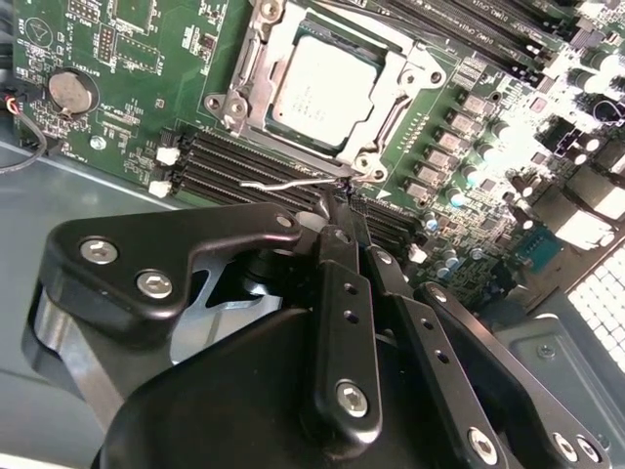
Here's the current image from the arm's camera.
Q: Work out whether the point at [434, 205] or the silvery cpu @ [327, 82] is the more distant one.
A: That's the point at [434, 205].
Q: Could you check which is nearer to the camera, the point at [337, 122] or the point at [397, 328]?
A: The point at [397, 328] sits closer.
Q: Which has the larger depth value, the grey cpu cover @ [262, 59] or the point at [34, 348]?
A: Farther: the grey cpu cover @ [262, 59]
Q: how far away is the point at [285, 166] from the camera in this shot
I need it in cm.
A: The depth is 21 cm.
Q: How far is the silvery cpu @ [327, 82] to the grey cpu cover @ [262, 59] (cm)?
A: Looks like 3 cm.
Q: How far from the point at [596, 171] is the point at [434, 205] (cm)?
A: Roughly 8 cm in a straight line.
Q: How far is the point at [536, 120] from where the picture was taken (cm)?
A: Maybe 19 cm.
